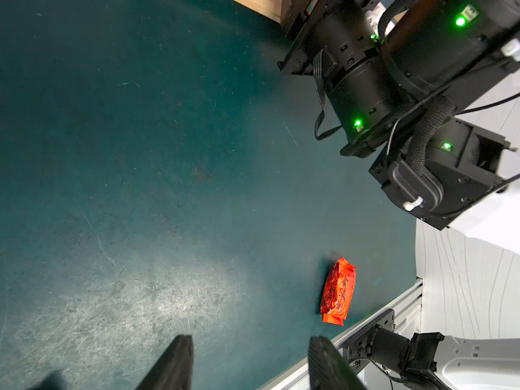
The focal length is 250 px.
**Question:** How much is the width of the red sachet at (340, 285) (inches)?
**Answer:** 1.8 in.

